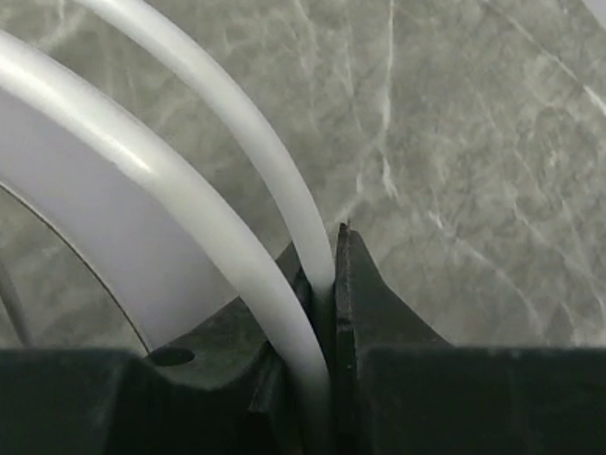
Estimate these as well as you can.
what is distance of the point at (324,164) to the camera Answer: Around 32.4 centimetres.
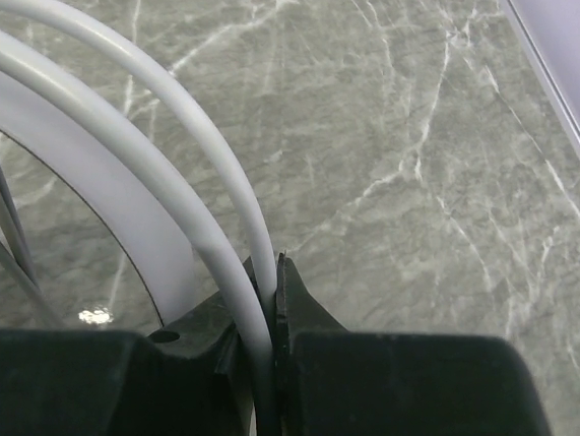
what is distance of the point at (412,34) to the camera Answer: Around 38.8 centimetres.
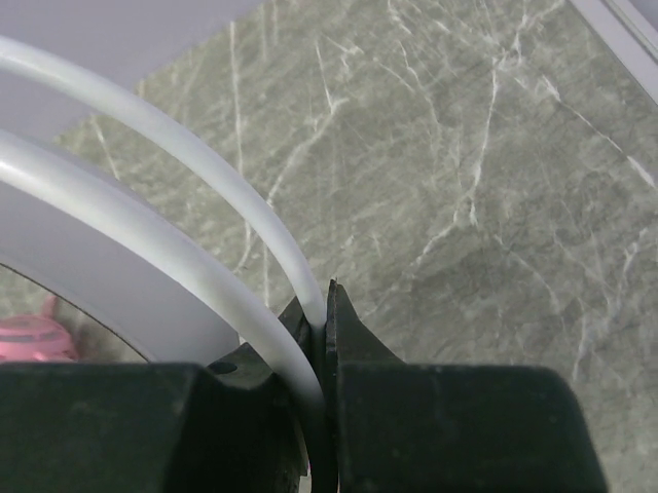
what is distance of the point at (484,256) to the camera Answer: Around 37.0 centimetres.
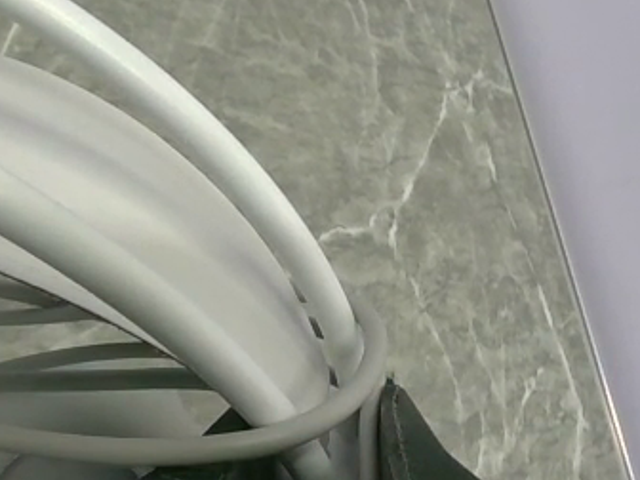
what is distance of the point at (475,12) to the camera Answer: Around 62.7 centimetres.
